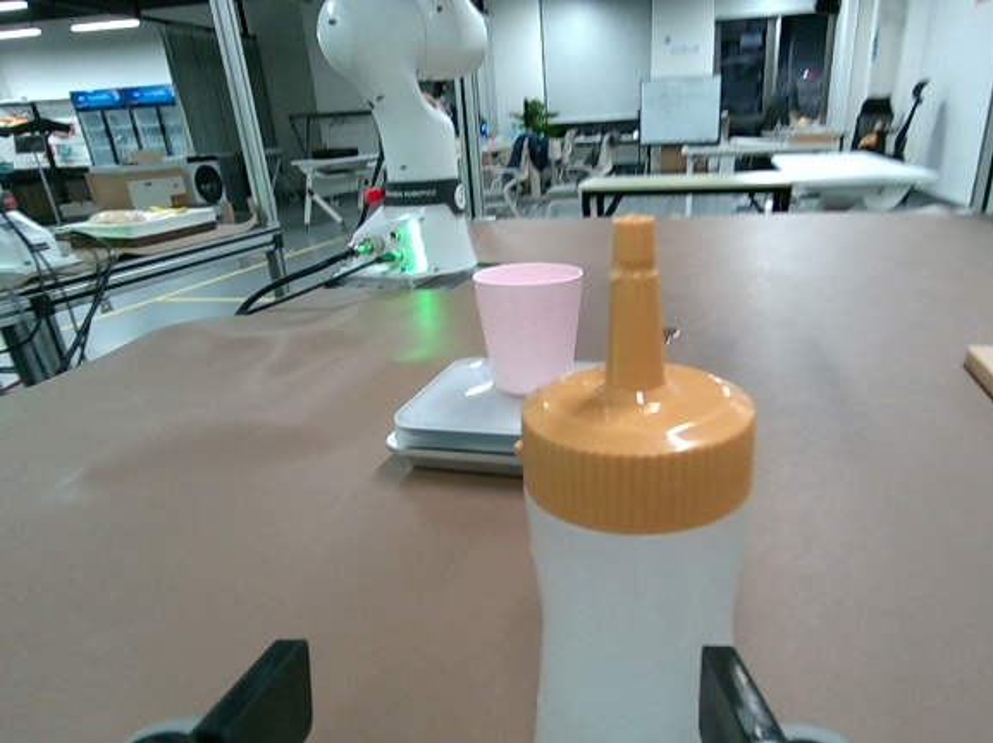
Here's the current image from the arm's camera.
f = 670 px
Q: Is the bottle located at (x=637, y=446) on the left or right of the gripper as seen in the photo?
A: Right for the bottle located at (x=637, y=446).
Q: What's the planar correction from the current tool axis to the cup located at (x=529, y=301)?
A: The gripper should go 0.004 m left and 0.102 m up.
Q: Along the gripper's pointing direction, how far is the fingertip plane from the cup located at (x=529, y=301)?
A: 0.288 m forward.
